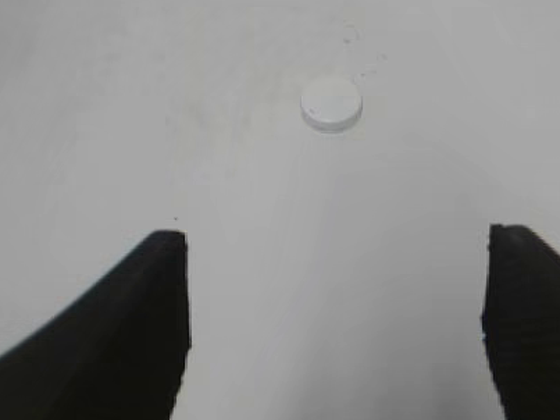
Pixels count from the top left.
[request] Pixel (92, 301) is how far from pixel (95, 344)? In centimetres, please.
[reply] Roughly 1.1 centimetres in a straight line.
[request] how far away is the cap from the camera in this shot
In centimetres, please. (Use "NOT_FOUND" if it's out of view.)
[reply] The cap sits about 43.1 centimetres away.
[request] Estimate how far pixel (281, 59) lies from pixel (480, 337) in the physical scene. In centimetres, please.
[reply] approx 22.3 centimetres
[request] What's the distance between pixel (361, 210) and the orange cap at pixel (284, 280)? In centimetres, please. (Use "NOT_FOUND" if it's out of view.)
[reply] NOT_FOUND
